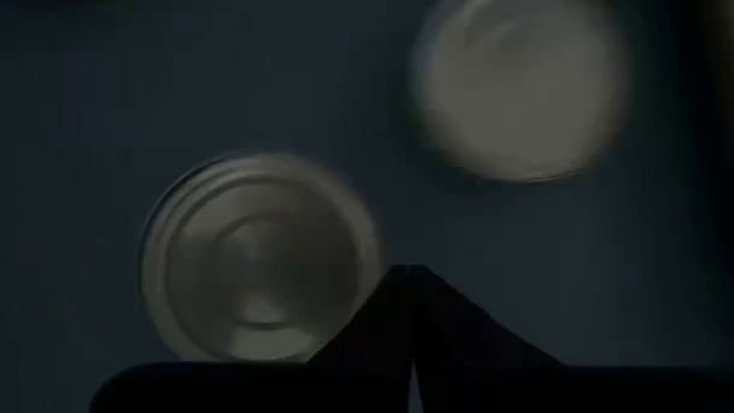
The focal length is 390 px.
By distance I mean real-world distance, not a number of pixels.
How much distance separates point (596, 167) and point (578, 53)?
0.060 meters

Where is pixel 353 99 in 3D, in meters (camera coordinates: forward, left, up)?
(0.173, 0.006, 0.046)

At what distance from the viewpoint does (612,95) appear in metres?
0.155

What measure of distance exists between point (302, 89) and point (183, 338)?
0.355 ft

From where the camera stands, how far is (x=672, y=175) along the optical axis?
195 mm

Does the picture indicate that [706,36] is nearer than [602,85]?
No

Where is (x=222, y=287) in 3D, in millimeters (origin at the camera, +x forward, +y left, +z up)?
(141, 52, -29)

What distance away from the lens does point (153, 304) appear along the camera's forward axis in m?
0.137

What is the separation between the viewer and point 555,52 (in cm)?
15.5

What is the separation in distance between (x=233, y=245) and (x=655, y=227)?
0.648 feet

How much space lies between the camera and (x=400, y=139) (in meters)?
0.176

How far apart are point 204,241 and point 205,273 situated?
0.011 metres

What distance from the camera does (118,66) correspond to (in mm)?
160

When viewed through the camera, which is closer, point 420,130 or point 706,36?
point 420,130

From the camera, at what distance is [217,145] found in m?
0.165

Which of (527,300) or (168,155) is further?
(527,300)

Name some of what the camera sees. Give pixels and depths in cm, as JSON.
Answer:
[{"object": "silver-lidded can", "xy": [261, 256], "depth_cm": 14.4}]

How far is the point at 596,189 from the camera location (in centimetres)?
18.9
